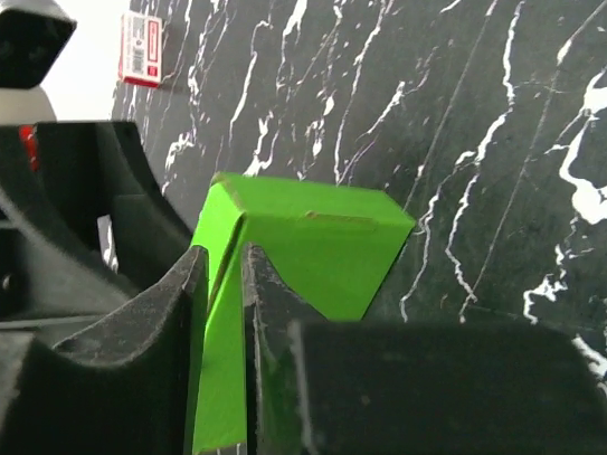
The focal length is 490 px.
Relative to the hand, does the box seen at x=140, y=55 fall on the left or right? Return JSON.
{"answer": "left"}
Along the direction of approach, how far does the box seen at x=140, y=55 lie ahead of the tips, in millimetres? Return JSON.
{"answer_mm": 322}
